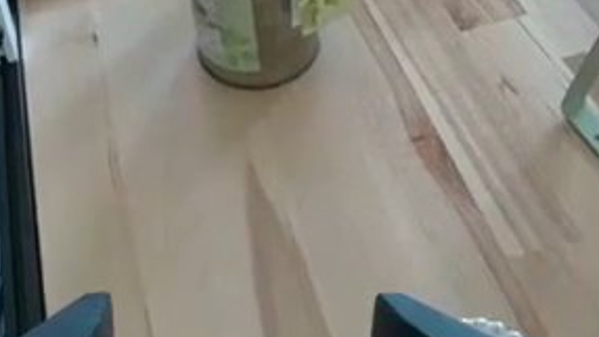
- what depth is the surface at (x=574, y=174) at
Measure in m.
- 0.380 m
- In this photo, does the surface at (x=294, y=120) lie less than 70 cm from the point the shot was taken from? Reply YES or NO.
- YES
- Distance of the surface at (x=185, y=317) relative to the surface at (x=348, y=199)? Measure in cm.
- 10.7 cm
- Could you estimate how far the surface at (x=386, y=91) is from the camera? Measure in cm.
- 41.6 cm
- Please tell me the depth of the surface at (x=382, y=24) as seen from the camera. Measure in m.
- 0.450 m
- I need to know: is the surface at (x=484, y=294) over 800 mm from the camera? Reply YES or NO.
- NO
